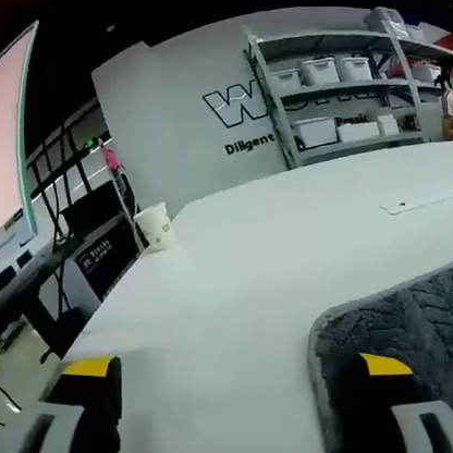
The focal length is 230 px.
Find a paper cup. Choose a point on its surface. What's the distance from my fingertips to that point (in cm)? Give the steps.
Where the fingertips would meet: pixel (230, 346), depth ≈ 12.4 cm
Paper cup: pixel (155, 222), depth ≈ 42.3 cm
Forward = object depth − fingertip depth = 42.3 − 12.4 = 29.9 cm
Right of the fingertips ≈ -15.2 cm
Down from the fingertips ≈ -11.8 cm
Distance = √(forward² + right² + down²) = √(29.9² + (-15.2)² + (-11.8)²) = 35.6 cm
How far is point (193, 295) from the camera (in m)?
0.251
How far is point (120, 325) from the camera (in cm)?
24.3
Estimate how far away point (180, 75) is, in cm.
188.6
